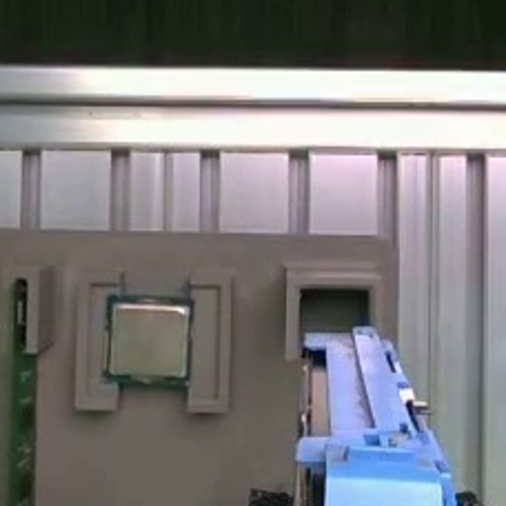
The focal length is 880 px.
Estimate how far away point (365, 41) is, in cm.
121.0
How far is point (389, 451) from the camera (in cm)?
14.0
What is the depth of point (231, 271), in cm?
37.9
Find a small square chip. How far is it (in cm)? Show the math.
Pixel: (149, 329)
Endpoints: (146, 381), (150, 297)
Span in the image = √((150 − 146)² + (381 − 297)²) = 84 px
Real span ≈ 3.5 cm
Depth = focal length × real span ÷ span in the image = 880 × 3.5 ÷ 84 = 36.7 cm
